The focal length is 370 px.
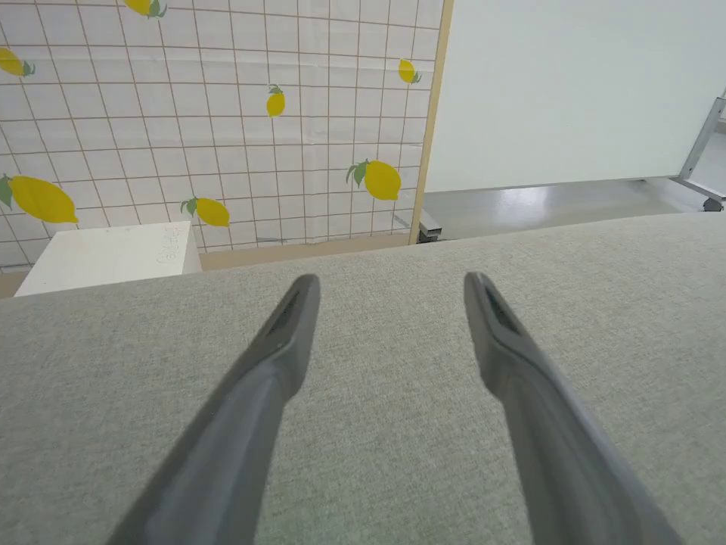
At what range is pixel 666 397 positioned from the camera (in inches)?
6.75

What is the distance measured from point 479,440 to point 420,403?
28 mm

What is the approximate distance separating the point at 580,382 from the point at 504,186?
3.381 ft

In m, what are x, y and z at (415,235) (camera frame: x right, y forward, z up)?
(0.127, 0.888, 0.091)

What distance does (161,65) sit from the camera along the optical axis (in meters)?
0.55

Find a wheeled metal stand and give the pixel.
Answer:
(704, 138)

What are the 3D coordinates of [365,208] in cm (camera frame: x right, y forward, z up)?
(0.5, 80.4, 14.2)

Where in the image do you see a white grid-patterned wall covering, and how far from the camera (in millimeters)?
[160, 114], 590 millimeters

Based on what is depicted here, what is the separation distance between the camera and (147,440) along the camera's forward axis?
146 millimetres

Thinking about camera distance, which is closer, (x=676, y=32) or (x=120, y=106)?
(x=120, y=106)

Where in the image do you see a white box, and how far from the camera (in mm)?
[110, 256], 613 mm

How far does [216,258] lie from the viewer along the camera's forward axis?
0.77 m

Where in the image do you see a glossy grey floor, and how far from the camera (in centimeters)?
(576, 200), 123.1 centimeters

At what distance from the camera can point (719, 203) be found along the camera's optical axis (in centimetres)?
119.2

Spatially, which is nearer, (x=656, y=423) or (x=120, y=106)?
(x=656, y=423)

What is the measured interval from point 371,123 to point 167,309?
0.58 m

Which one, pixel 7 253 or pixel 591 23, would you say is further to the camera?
pixel 591 23

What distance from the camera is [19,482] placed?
130 millimetres

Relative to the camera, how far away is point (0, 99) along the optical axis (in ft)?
1.69

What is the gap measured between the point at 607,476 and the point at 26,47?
750 millimetres

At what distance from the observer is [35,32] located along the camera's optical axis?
18.98 inches

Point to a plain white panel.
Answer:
(576,90)
